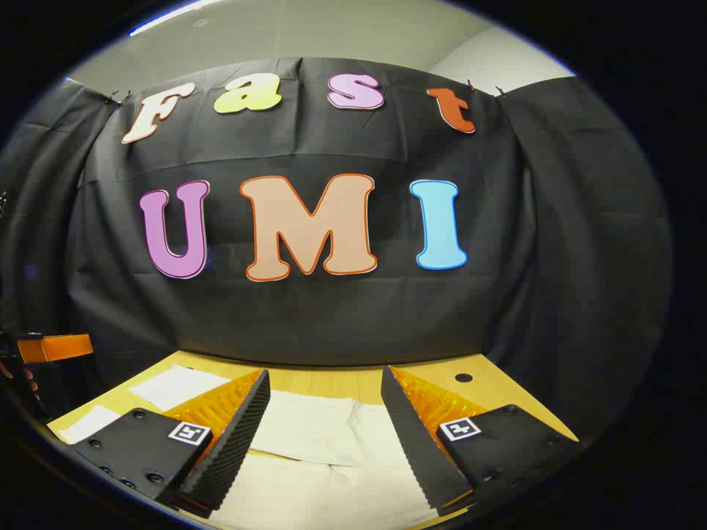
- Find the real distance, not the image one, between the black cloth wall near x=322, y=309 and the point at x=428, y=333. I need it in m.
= 0.323
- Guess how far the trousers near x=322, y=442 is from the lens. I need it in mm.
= 314
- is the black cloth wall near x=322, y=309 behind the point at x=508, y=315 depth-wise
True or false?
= false
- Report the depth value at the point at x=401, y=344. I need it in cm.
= 63.4
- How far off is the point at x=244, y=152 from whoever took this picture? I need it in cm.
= 49.8
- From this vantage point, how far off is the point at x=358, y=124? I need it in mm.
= 538
